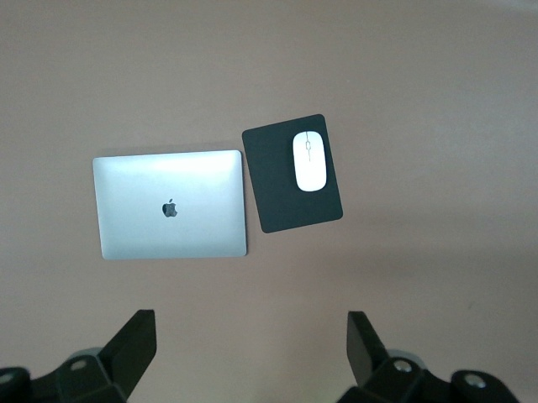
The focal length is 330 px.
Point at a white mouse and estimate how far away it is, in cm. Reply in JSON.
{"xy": [308, 151], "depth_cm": 60.9}
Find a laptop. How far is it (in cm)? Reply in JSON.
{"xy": [169, 206], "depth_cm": 65.7}
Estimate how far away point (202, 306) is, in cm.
68.4
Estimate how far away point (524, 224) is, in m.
0.627
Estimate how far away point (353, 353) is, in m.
0.144
